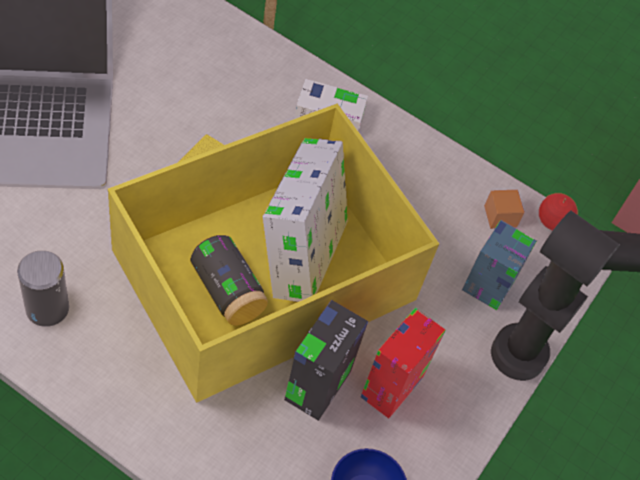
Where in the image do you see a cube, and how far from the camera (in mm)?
(504, 207), 1793 mm

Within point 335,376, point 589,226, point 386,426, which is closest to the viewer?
point 589,226

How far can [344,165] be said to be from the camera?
176.0cm

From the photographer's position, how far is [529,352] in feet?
5.338

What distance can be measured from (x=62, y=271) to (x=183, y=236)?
0.253 m

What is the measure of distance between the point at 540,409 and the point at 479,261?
1000mm

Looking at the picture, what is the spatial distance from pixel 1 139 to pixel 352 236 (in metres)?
0.612

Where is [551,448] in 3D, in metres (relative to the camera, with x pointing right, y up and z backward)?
(0.546, -0.492, -2.500)

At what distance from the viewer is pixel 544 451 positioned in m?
2.493

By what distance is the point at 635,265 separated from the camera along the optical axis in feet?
4.535

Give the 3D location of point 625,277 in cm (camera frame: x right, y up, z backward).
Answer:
(80.6, -9.9, -279.6)

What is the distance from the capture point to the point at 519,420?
99.56 inches

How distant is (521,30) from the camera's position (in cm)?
325.2

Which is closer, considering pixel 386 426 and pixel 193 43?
pixel 386 426

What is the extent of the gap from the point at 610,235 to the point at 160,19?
1011 millimetres

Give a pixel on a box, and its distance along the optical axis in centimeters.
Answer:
(306, 219), 152.7 centimeters

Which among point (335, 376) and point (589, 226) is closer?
point (589, 226)

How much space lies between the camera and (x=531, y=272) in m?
1.787

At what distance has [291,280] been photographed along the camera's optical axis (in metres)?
1.598
